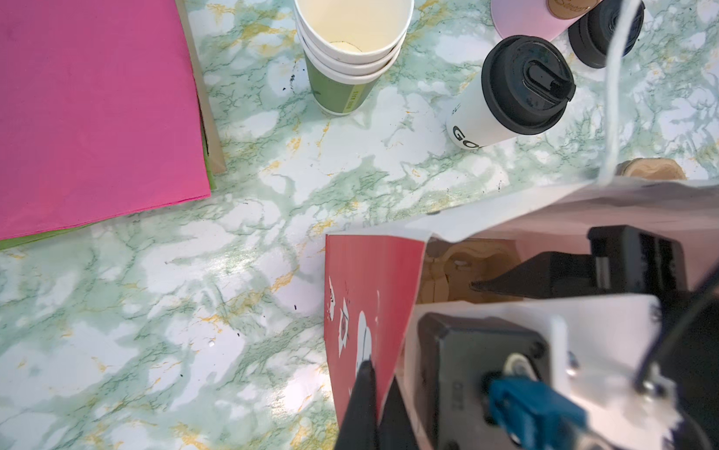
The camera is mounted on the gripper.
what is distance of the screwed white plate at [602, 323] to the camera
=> Maybe 4.5 inches.
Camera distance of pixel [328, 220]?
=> Somewhere near 13.3 inches.
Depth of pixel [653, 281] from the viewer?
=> The depth is 4.7 inches.
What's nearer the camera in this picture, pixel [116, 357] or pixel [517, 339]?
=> Pixel [517, 339] is closest.
